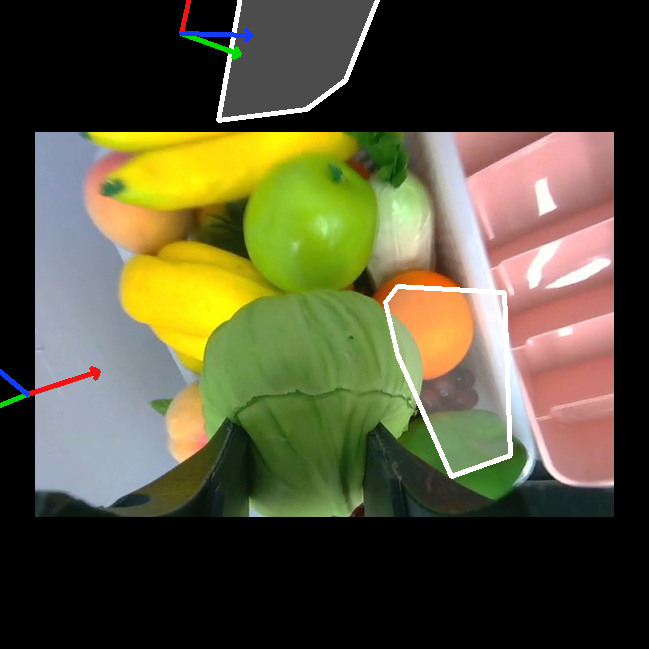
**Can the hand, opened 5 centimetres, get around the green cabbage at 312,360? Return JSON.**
{"estimate": false}

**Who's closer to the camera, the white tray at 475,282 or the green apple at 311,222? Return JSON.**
{"estimate": "green apple"}

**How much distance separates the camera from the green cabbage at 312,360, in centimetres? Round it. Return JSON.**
{"estimate_cm": 12}

